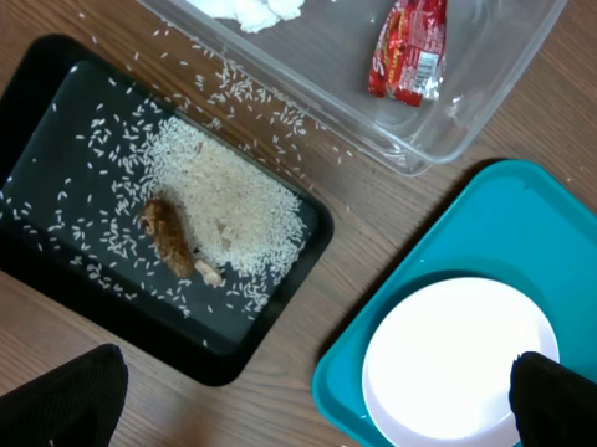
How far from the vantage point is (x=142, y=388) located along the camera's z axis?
387 millimetres

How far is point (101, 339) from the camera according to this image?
0.380 metres

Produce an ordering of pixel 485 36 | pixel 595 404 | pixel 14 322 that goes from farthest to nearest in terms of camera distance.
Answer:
pixel 14 322
pixel 485 36
pixel 595 404

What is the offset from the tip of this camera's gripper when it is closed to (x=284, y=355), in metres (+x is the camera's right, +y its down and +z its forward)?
(-0.018, 0.092, 0.289)

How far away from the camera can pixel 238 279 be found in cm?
37.1

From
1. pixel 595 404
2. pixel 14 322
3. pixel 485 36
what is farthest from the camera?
pixel 14 322

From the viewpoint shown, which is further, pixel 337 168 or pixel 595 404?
pixel 337 168

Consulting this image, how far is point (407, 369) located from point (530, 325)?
126 mm

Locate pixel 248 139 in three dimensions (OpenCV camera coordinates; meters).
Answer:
(-0.043, -0.073, 0.355)

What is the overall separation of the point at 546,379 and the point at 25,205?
1.328ft

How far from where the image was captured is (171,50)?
344 millimetres

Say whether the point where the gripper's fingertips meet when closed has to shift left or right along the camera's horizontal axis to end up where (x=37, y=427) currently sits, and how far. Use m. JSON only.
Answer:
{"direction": "left", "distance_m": 0.048}

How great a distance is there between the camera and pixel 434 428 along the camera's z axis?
0.391 meters

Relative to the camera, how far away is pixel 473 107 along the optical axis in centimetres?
34.6

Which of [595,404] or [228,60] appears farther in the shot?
[228,60]

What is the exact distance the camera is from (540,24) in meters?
0.335

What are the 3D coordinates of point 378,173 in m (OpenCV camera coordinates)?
(0.073, -0.045, 0.360)

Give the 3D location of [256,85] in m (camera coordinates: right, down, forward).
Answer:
(-0.035, -0.119, 0.349)

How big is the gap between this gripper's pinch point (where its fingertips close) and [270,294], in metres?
0.282

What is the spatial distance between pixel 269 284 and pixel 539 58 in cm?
31.6

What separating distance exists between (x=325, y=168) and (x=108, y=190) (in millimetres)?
189

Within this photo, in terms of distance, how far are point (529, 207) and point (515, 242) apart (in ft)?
0.114

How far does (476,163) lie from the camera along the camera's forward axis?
35.9 centimetres

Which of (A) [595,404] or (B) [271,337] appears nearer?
(A) [595,404]

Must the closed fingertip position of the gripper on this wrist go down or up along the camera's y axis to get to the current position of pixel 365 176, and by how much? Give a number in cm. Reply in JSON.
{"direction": "up", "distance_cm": 7.6}

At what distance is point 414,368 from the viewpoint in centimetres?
38.2

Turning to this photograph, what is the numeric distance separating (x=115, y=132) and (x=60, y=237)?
10.6 cm
